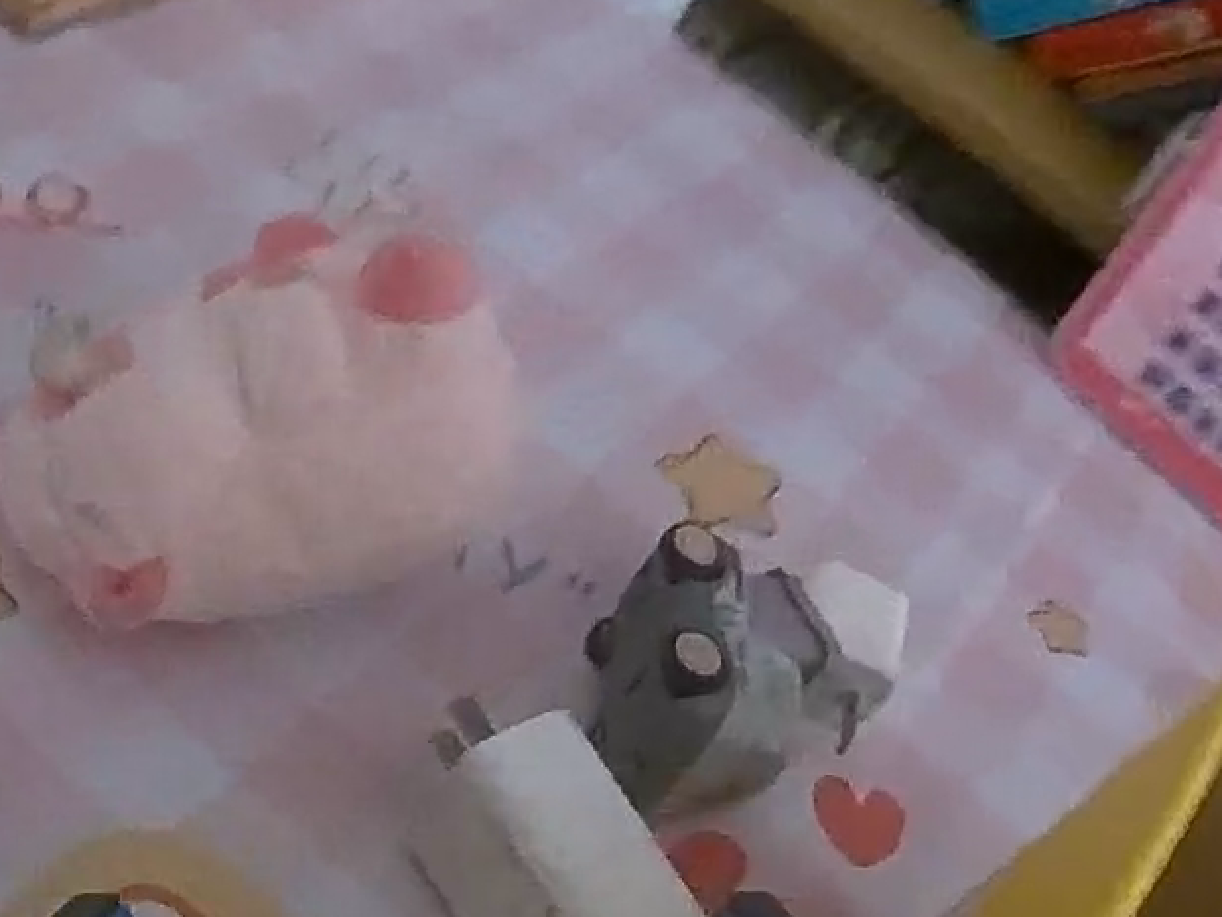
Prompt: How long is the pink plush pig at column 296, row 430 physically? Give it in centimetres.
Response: 10.3 cm

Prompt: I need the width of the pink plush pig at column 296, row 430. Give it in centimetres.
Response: 6.7 cm

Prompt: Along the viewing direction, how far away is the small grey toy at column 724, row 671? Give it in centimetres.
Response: 29.9 cm

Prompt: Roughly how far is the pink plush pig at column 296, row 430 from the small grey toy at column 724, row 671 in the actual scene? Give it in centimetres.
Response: 10.0 cm

